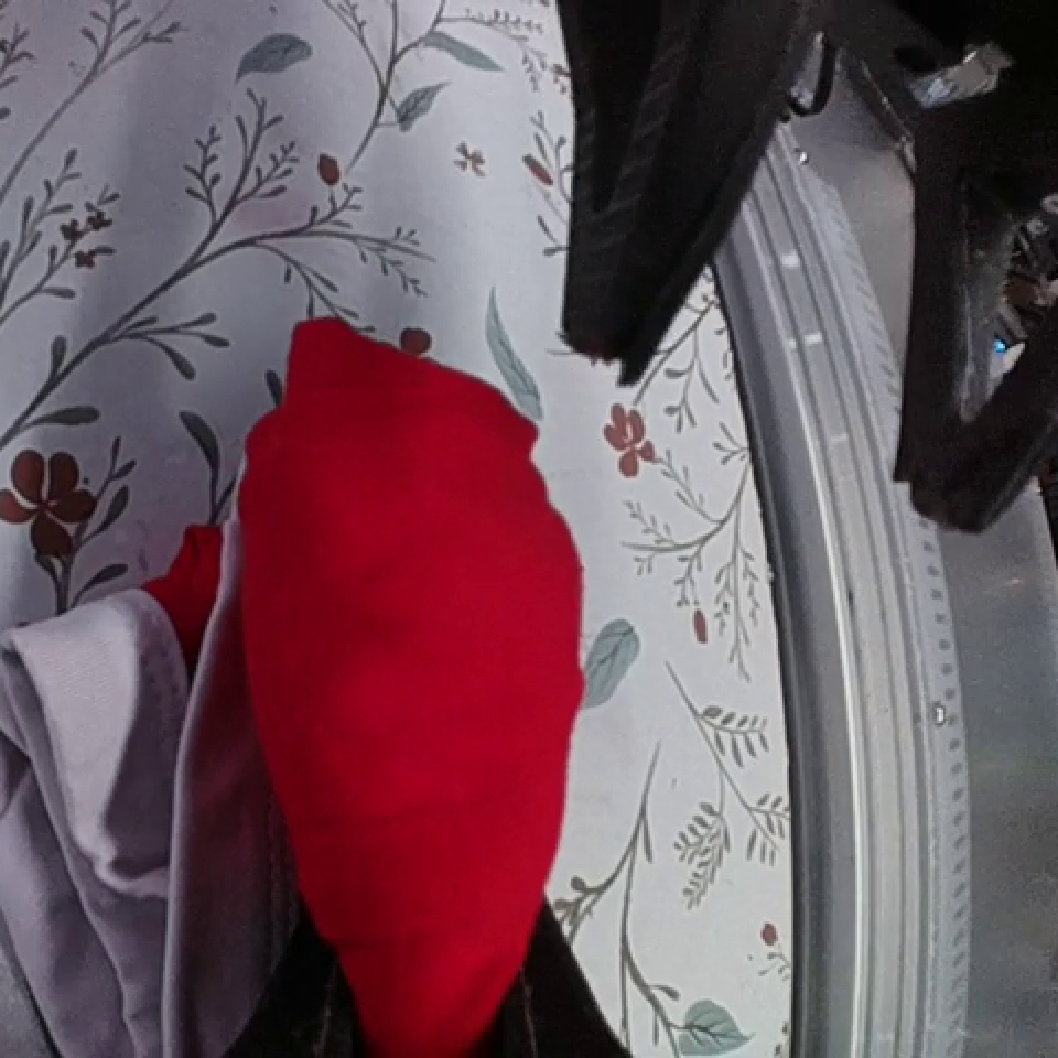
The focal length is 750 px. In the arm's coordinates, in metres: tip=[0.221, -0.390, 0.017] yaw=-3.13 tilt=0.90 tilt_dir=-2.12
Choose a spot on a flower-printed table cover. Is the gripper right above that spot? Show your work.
Flower-printed table cover: at (36, 232)
Where the gripper would land: (352, 874)
Offset right in the image ≈ -0.062 m
Offset up in the image ≈ 0.100 m
Image right, in the arm's axes = (cos(yaw), sin(yaw)) = (cos(-3.13), sin(-3.13)) = (-1.000, -0.012)
Image up, in the arm's axes = (-sin(yaw), cos(yaw)) = (0.012, -1.000)
Move = offset right × image right + offset up × image up = -0.062 × (-1.000, -0.012) + 0.100 × (0.012, -1.000) = (0.063, -0.099) m
New position = tip + move = (0.221, -0.390) + (0.063, -0.099) = (0.284, -0.489) m
Length of the move = √(0.063² + (-0.099)²) = 0.117 m
Lined up (within 0.02 m)? 0.117 ≥ 0.02, so no
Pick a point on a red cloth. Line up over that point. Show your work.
Red cloth: at (413, 571)
Where the gripper would land: (352, 874)
Offset right in the image ≈ -0.019 m (measured in the arm's xy plane; from this camera angle, the point appears right of the landing spot)
Offset up in the image ≈ 0.039 m
Image right, in the arm's axes = (cos(yaw), sin(yaw)) = (cos(-3.13), sin(-3.13)) = (-1.000, -0.012)
Image up, in the arm's axes = (-sin(yaw), cos(yaw)) = (0.012, -1.000)
Move = offset right × image right + offset up × image up = -0.019 × (-1.000, -0.012) + 0.039 × (0.012, -1.000) = (0.019, -0.039) m
New position = tip + move = (0.221, -0.390) + (0.019, -0.039) = (0.240, -0.429) m
Length of the move = √(0.019² + (-0.039)²) = 0.043 m
Lined up to begin with (within 0.02 m)? 0.043 ≥ 0.02, so no
